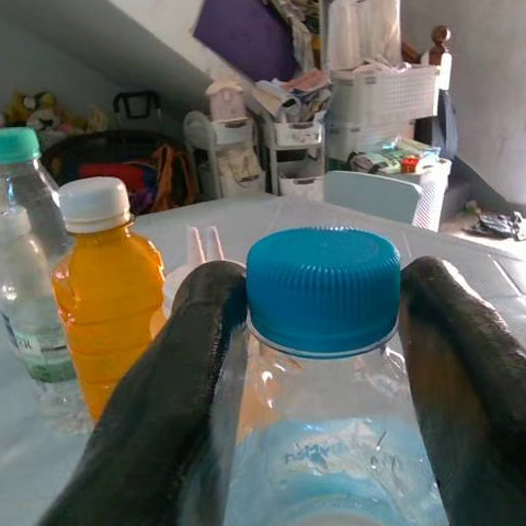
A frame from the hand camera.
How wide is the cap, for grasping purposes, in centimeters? I'd estimate 3.1 centimeters.
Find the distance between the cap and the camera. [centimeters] Approximately 8.4 centimeters.
